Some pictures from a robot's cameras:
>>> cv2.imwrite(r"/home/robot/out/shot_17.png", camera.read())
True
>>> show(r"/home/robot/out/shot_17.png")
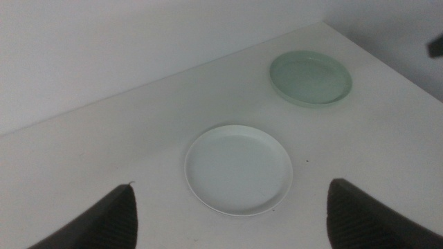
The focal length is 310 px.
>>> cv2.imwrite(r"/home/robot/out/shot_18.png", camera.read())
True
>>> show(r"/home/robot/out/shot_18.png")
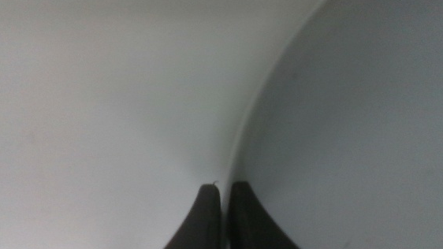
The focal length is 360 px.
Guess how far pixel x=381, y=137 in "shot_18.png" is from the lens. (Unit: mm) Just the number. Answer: 145
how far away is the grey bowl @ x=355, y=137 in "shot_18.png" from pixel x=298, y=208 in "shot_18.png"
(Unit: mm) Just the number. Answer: 36
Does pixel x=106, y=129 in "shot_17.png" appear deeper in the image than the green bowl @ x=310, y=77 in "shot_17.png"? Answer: No.
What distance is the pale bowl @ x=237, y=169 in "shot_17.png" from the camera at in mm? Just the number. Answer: 560
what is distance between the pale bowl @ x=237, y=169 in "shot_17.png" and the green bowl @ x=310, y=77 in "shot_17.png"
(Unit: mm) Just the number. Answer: 307
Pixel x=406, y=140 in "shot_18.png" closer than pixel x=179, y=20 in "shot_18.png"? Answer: No.
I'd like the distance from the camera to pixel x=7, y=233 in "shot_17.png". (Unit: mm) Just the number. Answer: 478
